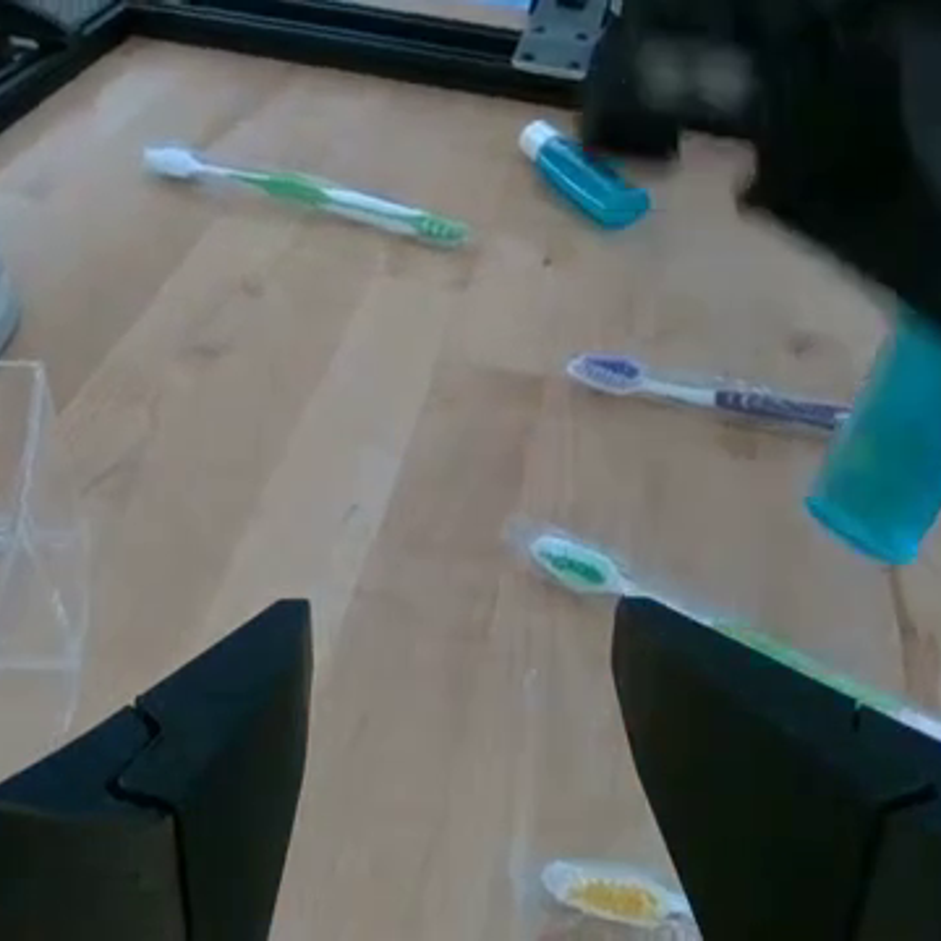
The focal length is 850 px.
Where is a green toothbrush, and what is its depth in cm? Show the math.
Position in the image: (173, 160)
Endpoints: (144, 151), (468, 236)
Size in pixels = √((468 − 144)² + (236 − 151)²) = 335 px
Real size ≈ 19.2 cm
Depth = focal length × real size ÷ size in pixels = 850 × 19.2 ÷ 335 = 48.7 cm
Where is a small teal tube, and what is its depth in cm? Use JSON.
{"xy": [934, 396], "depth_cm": 20.9}
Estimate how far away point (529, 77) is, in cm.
56.7
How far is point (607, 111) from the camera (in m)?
0.217
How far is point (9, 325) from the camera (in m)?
0.373
